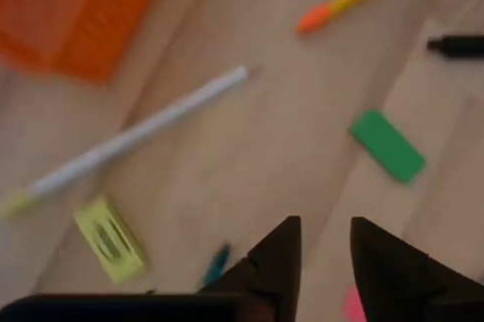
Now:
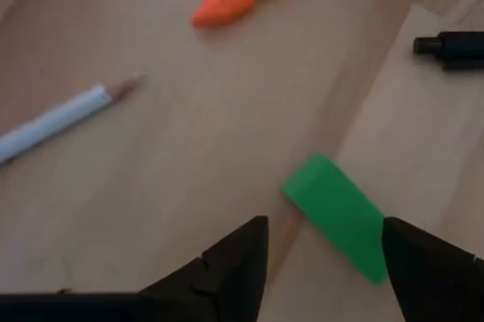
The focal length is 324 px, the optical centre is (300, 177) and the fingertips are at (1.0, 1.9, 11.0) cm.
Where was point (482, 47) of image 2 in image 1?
[470, 44]
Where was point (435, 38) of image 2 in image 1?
[441, 39]
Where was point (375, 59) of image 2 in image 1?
[404, 52]
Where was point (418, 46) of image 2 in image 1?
[431, 44]
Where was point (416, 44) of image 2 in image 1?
[429, 43]
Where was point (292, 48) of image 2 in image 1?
[354, 45]
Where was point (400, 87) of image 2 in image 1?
[419, 69]
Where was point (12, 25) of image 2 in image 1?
[185, 30]
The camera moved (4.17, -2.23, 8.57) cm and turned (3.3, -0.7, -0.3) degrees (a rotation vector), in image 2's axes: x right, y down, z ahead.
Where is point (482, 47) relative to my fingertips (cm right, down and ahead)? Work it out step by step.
Same point in image 1: (470, 44)
Lens distortion: small
Corrected for the turn = (470, 44) rotated by (-3.3, 0.7, 0.3) degrees = (472, 65)
Disparity in y = 65 − 47 = 18 px
Pixels from centre = 65 − 177 = -112 px
Depth = (focal length × move down − pixels from centre × move ahead) ÷ disparity = (324 × (-2.23) − (-112) × 8.57) ÷ 18 = (-722.52 − (-959.84)) ÷ 18 = 237.32 ÷ 18 = 13.2 cm
Right of the camera = (x − centre x) × depth ÷ focal length = (482 − 300) × 13.2 ÷ 324 = 7.4 cm
Down from the camera = (y − centre y) × depth ÷ focal length = (47 − 177) × 13.2 ÷ 324 = -5.3 cm
From the fingertips = (right, down, depth) − fingertips = (7.4, -5.3, 13.2) − (1.0, 1.9, 11.0) = (6.4, -7.2, 2.2) cm
Between the fingers? no
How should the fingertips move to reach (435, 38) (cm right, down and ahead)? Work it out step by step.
Same point in image 1: (441, 39)
Lens distortion: small, but the shift is too small to rely on once the turn is undone
Depth ≈ 12.9 cm
Right of the camera = (x − centre x) × depth ÷ focal length = (435 − 300) × 12.9 ÷ 324 = 5.4 cm
Down from the camera = (y − centre y) × depth ÷ focal length = (38 − 177) × 12.9 ÷ 324 = -5.5 cm
From the fingertips = (right, down, depth) − fingertips = (5.4, -5.5, 12.9) − (1.0, 1.9, 11.0) = (4.4, -7.4, 1.9) cm
Between the fingers? no
